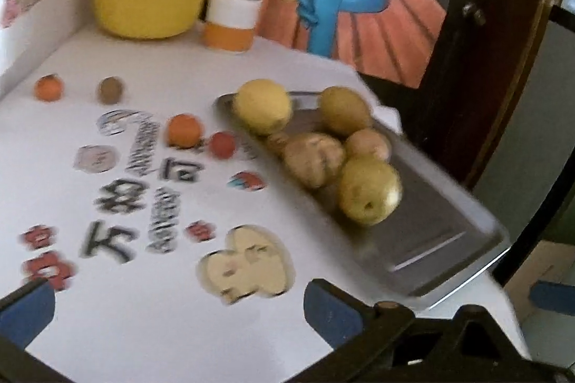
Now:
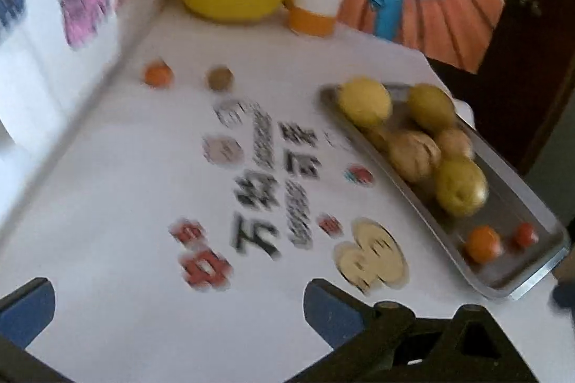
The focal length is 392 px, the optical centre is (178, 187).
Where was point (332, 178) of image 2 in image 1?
[214, 184]
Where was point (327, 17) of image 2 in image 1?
[242, 30]
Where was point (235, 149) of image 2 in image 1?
[110, 157]
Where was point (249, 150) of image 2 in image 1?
[125, 158]
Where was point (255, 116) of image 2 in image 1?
[140, 126]
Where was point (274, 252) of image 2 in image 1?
[128, 258]
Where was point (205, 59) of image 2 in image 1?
[101, 72]
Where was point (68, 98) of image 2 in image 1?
out of view
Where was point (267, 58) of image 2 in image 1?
[172, 72]
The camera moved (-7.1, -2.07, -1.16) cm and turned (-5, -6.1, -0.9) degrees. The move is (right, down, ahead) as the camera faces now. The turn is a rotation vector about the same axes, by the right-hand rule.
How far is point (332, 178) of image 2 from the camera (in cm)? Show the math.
Match in image 1: (214, 184)
Lens distortion: too large to triangulate
Depth by eye ≈ 32.0 cm
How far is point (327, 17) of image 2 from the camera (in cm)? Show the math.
Match in image 1: (242, 30)
Lens distortion: too large to triangulate
Depth by eye ≈ 53.5 cm
